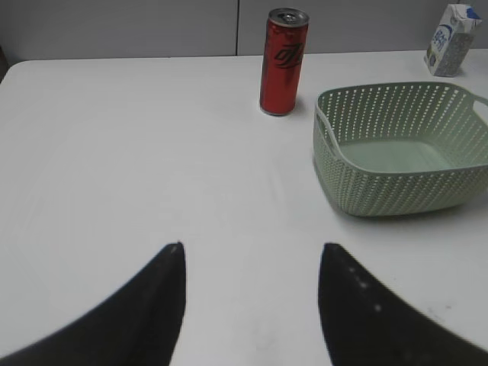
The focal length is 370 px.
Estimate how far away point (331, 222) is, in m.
0.413
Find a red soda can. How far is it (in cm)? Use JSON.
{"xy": [284, 62], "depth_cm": 49.5}
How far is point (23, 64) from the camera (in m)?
0.615
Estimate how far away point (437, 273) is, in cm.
37.5
